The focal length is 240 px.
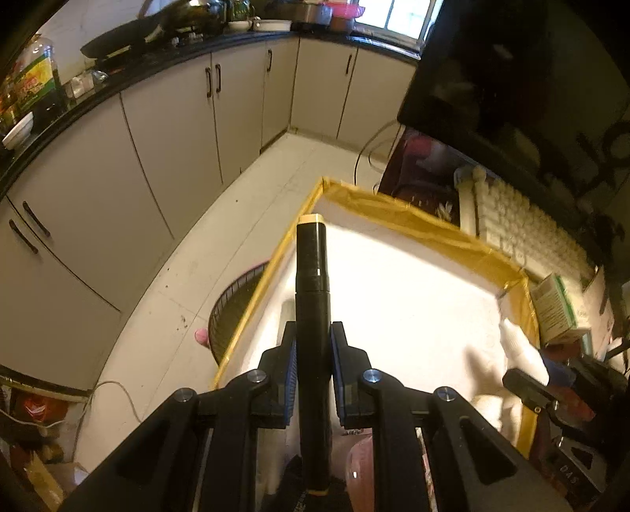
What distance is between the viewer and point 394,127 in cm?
124.6

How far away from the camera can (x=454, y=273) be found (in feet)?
0.648

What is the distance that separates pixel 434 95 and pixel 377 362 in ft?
0.889

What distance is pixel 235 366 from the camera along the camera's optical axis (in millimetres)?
121

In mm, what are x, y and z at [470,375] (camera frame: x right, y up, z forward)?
(127, -90, 153)

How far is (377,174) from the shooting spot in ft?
4.577

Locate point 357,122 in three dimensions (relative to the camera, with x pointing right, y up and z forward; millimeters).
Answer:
(260, 886, 1299)

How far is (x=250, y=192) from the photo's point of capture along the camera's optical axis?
1160mm

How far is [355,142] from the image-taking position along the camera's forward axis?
4.674ft

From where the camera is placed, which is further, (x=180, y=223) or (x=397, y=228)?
(x=180, y=223)

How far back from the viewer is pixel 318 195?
17.6 cm

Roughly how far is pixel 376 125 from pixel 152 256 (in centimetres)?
138.7

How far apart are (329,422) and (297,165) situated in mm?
1393

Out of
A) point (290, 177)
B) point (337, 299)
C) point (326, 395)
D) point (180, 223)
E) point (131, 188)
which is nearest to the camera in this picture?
point (326, 395)

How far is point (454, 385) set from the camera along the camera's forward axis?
148mm

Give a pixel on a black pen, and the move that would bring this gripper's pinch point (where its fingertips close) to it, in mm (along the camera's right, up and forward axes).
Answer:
[312, 268], offset (-1, 34, -15)

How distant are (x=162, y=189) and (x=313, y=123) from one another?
3.591 ft

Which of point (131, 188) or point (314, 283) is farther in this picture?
point (131, 188)
